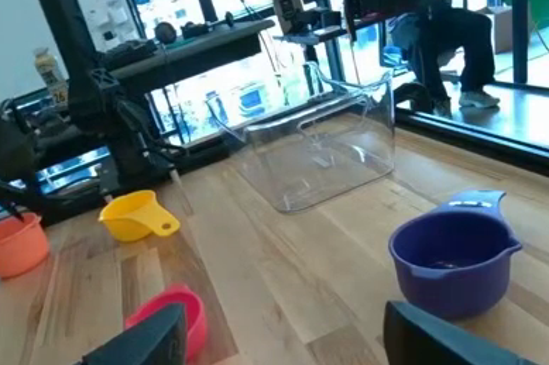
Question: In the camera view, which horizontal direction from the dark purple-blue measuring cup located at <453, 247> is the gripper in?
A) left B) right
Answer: A)

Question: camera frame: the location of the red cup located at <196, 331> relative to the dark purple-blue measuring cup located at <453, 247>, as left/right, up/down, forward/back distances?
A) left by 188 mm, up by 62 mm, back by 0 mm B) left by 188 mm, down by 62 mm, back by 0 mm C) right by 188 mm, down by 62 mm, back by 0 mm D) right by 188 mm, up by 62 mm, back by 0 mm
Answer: B)

